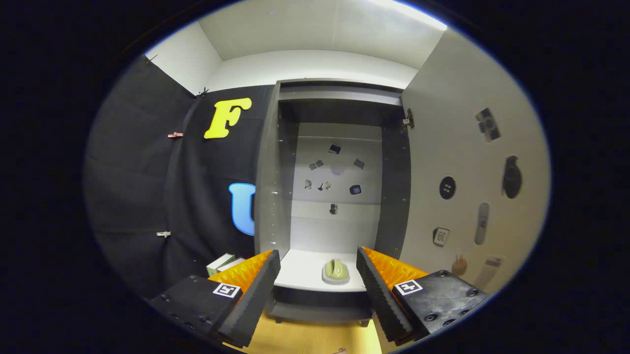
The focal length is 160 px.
Pixel <353, 80> closer than pixel <391, 152>? Return a boolean. Answer: True
What distance is pixel <336, 157> from the camera at? Answer: Close to 64.0 cm.
Which sits in front relative to the camera, pixel <393, 94> or pixel <203, 179>? Answer: That's pixel <393, 94>.
Tell me the distance between pixel <353, 80> and pixel <391, 152>. Answer: That's roughly 31.1 cm.
Tell me how far into the scene pixel <355, 183> sits, measured from the camera. Answer: Its depth is about 63.5 cm.
Guess how far pixel <204, 229> is from the lens. Answer: I'd say 71.3 cm.
